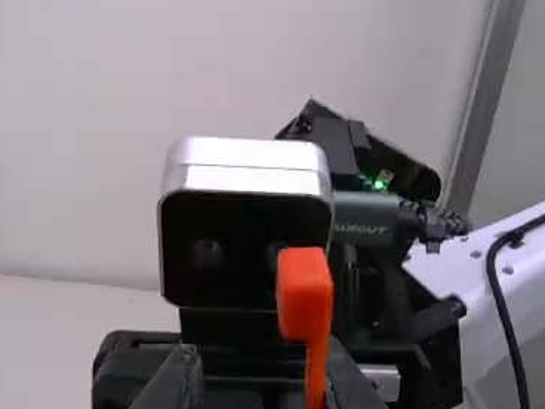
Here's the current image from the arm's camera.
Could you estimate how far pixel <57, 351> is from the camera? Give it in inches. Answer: It's 33.7 in away.
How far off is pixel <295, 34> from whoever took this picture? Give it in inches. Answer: 33.9 in from the camera.
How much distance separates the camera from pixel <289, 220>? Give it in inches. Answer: Somewhere near 5.7 in.
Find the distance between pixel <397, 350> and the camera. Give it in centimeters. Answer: Close to 19.0 cm.
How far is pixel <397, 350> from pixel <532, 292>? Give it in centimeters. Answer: About 16.1 cm, straight-line.
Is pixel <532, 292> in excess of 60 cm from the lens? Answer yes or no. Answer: No
